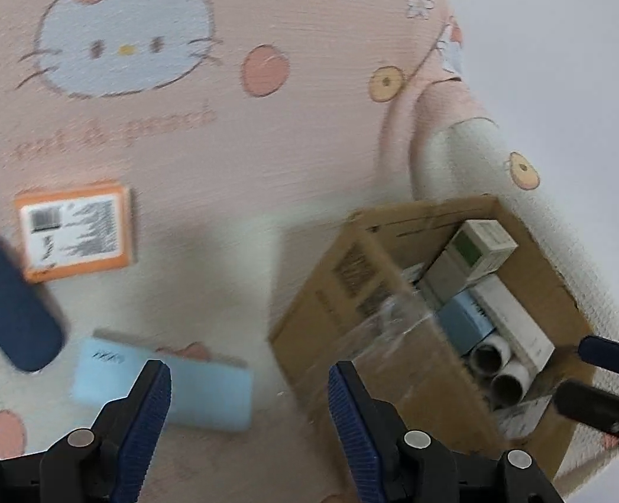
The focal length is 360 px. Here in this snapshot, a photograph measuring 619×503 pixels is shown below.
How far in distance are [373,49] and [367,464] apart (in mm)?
513

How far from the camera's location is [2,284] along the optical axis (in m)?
0.245

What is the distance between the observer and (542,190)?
0.431 metres

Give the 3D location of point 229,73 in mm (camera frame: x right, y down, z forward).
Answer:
(-82, -196, 358)

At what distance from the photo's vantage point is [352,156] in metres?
0.534

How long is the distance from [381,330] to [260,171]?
278mm

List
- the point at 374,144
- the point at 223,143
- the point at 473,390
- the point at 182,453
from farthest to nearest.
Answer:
1. the point at 374,144
2. the point at 223,143
3. the point at 182,453
4. the point at 473,390

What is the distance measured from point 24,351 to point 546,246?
1.985ft

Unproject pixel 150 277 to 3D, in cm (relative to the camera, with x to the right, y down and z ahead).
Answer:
(-16.8, 2.6, 36.0)

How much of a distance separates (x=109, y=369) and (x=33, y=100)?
9.71 inches

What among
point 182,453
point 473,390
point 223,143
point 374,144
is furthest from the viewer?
point 374,144

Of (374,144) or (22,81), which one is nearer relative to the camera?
(22,81)

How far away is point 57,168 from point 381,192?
1.504ft

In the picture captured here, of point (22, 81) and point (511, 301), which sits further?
point (511, 301)

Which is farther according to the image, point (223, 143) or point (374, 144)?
point (374, 144)

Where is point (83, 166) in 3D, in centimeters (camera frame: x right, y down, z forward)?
(-21.4, -8.7, 29.6)

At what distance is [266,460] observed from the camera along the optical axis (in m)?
0.295

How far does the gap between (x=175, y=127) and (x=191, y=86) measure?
0.156 feet

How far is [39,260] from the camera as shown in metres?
0.269

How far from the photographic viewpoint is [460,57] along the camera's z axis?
0.517m

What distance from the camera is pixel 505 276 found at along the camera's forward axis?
0.441 m

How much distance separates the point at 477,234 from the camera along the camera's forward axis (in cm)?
38.3

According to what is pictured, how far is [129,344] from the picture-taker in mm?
305
